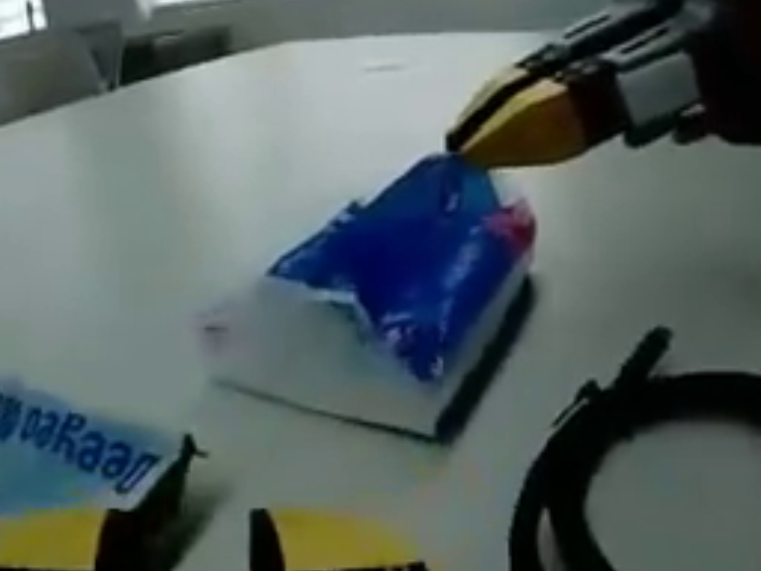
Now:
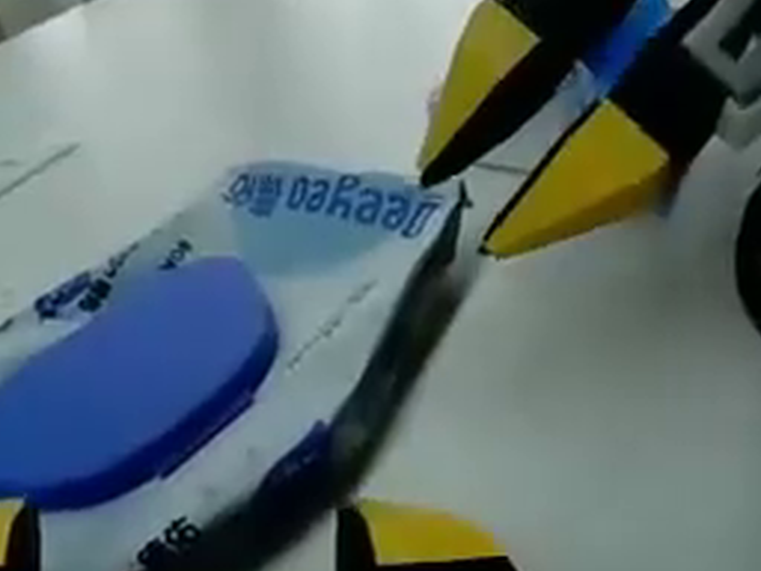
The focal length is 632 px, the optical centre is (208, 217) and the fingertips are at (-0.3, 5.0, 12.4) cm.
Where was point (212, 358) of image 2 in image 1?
out of view
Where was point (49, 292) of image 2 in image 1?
out of view
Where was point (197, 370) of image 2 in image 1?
out of view
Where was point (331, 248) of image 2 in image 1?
[49, 489]
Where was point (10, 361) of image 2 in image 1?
out of view
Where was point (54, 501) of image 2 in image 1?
out of view
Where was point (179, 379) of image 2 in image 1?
out of view
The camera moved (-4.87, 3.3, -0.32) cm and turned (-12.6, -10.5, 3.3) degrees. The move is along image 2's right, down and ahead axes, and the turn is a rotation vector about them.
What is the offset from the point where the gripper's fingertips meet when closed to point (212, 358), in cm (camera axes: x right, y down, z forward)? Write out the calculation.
In image 1: out of view, so can't triangulate
Depth ≈ 16.5 cm
Right of the camera = (x - centre x) · depth / focal length = (212 - 208) · 16.5 / 632 = 0.1 cm
Down from the camera = (y - centre y) · depth / focal length = (358 - 217) · 16.5 / 632 = 3.7 cm
Offset = (right, down, depth) - fingertips = (0.1, 3.7, 16.5) - (-0.3, 5.0, 12.4) = (0.4, -1.3, 4.1) cm
Would the fingertips close on that exact spot? no
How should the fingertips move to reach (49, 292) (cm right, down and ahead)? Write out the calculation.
In image 1: out of view, so can't triangulate
Depth ≈ 23.5 cm
Right of the camera ≈ -6.1 cm
Down from the camera ≈ 2.9 cm
Offset = (right, down, depth) - fingertips = (-6.1, 2.9, 23.5) - (-0.3, 5.0, 12.4) = (-5.8, -2.1, 11.1) cm
Would the fingertips close on that exact spot? no
